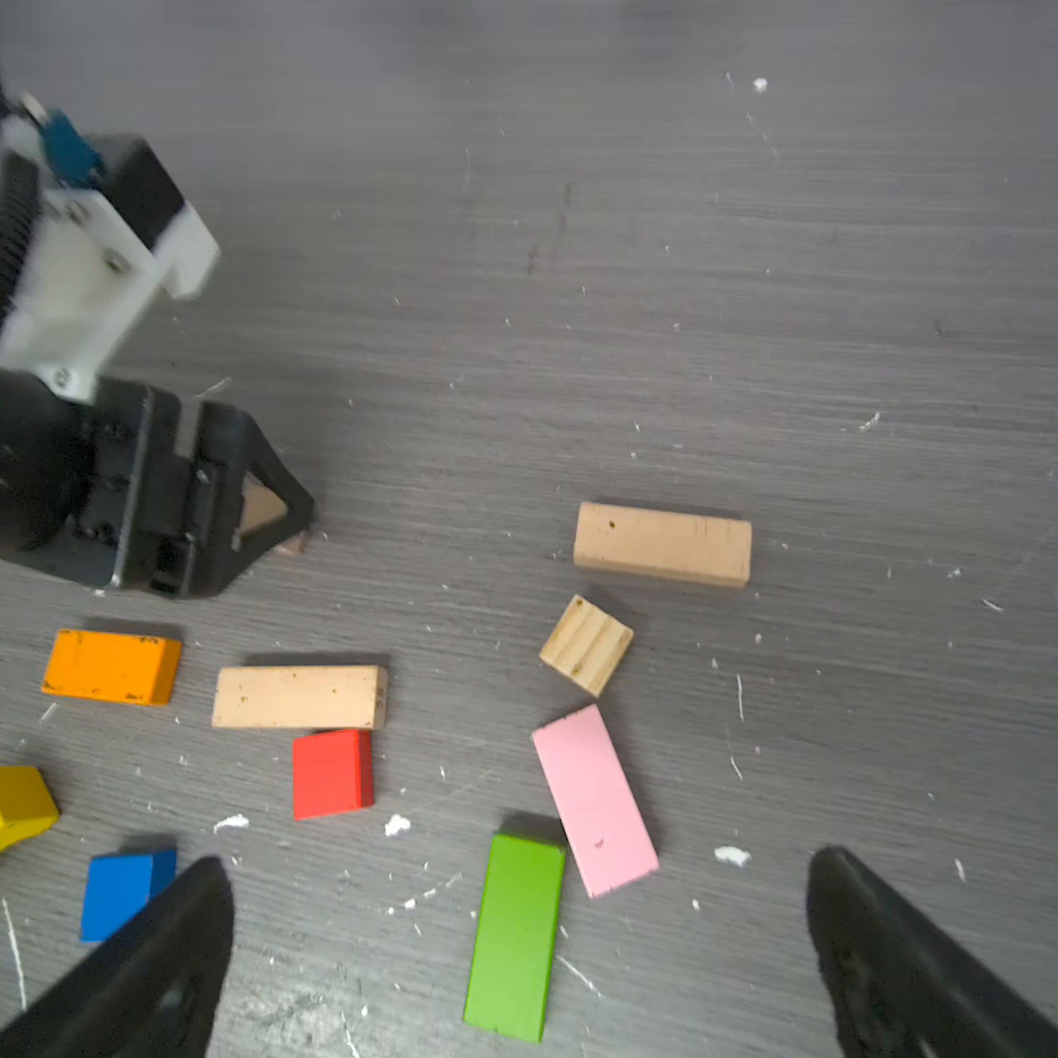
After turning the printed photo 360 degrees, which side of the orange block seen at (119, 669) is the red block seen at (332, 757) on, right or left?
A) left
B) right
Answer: B
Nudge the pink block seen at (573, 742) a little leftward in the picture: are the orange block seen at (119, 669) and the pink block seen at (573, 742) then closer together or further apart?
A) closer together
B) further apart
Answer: A
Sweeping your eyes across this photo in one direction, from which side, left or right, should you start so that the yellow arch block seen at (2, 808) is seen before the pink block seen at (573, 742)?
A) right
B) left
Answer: B
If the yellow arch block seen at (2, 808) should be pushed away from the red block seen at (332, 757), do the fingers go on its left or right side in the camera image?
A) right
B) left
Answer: A
